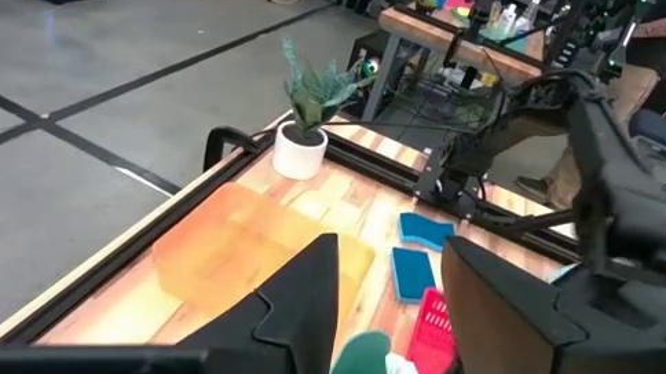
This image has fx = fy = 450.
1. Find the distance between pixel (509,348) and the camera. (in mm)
70
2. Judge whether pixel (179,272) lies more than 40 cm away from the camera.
yes
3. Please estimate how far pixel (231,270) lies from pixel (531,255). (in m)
0.567
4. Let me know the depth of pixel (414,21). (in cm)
198.1
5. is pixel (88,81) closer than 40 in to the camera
no
